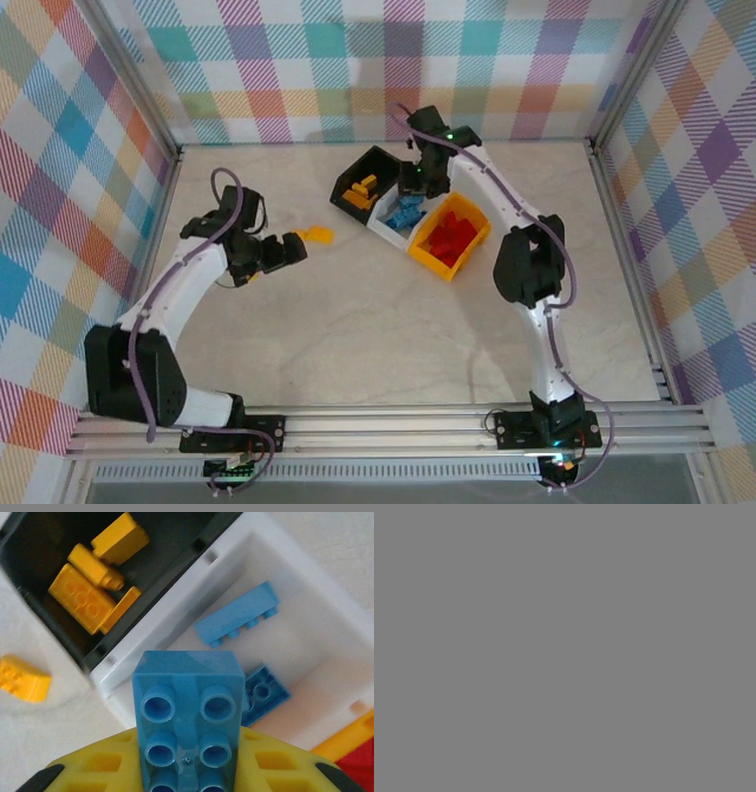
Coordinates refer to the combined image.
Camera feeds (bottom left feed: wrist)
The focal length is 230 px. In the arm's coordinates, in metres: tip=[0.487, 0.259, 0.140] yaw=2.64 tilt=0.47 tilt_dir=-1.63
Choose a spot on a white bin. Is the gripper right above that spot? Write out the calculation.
White bin: at (158, 637)
Where the gripper would land: (187, 739)
Offset right in the image ≈ -0.034 m
Offset up in the image ≈ 0.044 m
Image right, in the arm's axes = (cos(yaw), sin(yaw)) = (cos(2.64), sin(2.64)) = (-0.877, 0.481)
Image up, in the arm's axes = (-sin(yaw), cos(yaw)) = (-0.481, -0.877)
Move = offset right * image right + offset up * image up = -0.034 * (-0.877, 0.481) + 0.044 * (-0.481, -0.877) = (0.009, -0.055) m
Goal = tip + move = (0.487, 0.259) + (0.009, -0.055) = (0.496, 0.204) m
Distance to move = sqrt(0.009^2 + (-0.055)^2) = 0.056 m
Lined up (within 0.02 m)? 0.056 >= 0.02, so no
